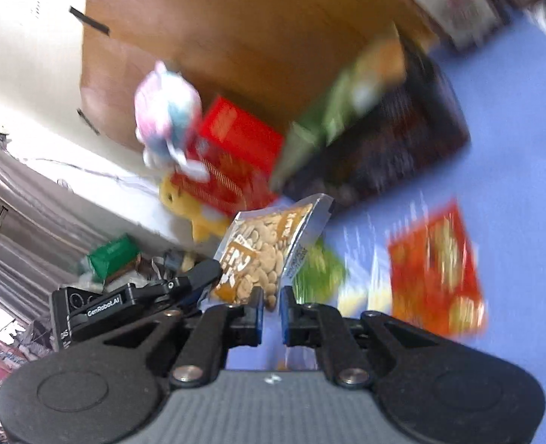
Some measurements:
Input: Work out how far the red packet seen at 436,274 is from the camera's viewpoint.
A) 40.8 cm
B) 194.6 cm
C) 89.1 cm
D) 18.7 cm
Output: D)
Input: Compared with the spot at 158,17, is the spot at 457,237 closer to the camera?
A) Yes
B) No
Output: A)
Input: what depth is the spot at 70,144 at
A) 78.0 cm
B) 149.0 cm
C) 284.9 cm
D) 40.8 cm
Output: A)
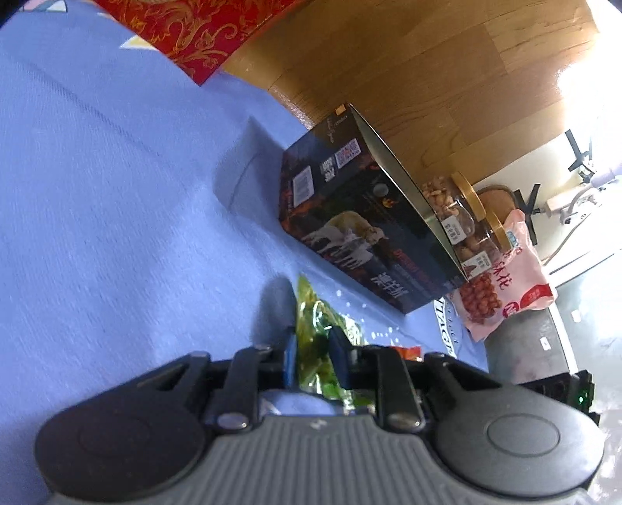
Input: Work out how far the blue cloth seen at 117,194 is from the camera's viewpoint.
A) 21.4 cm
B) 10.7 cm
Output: B)
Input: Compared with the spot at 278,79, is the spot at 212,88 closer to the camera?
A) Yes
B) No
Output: A)
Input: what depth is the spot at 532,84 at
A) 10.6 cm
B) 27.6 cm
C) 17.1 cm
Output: B)
